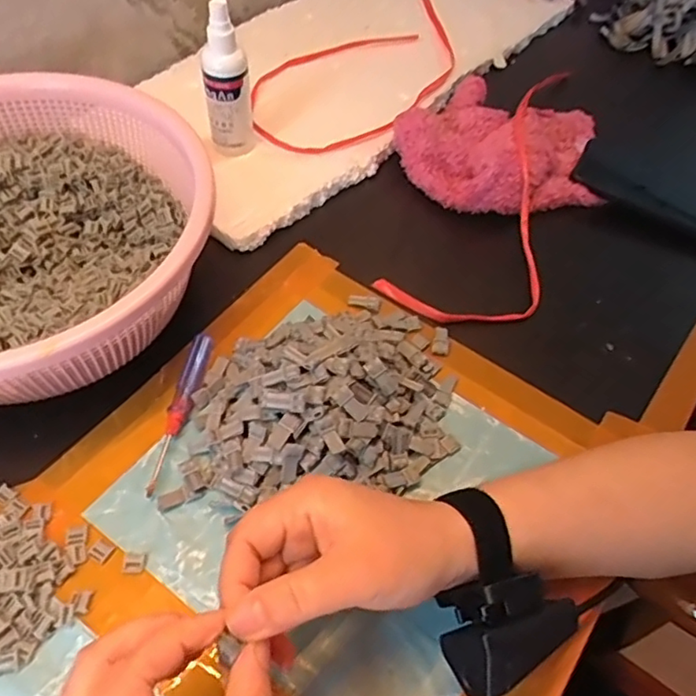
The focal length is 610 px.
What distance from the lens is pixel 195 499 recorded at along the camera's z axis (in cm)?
39.0

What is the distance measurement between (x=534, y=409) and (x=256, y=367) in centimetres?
20.3

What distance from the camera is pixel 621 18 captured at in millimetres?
634

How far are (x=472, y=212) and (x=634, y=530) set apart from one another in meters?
0.30

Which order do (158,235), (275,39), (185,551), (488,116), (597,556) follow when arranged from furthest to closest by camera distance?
(275,39) → (488,116) → (158,235) → (185,551) → (597,556)

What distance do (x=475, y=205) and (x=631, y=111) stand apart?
1.210 feet

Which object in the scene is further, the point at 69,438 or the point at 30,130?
the point at 30,130

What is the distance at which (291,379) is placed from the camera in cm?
39.7

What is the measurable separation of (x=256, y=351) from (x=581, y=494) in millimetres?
237

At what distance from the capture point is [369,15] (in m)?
0.67

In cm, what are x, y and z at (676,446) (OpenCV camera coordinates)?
(19.6, 5.9, 36.3)

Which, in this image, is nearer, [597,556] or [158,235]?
[597,556]

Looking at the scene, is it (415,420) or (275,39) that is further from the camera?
(275,39)

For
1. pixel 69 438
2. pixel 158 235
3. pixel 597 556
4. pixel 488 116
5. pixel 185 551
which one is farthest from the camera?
pixel 488 116

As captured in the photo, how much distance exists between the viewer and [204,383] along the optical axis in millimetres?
439

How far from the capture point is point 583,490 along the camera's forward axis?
1.102 ft

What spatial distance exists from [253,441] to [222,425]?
0.03 m

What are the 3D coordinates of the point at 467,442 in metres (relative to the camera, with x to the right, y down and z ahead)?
(0.083, 0.066, 0.425)

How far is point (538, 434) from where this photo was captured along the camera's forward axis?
432mm

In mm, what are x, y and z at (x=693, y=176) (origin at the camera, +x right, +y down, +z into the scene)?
(422, -209, 743)

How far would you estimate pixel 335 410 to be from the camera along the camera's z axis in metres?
0.39

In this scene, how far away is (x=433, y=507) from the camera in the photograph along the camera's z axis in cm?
30.4

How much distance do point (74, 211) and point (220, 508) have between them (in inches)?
10.29
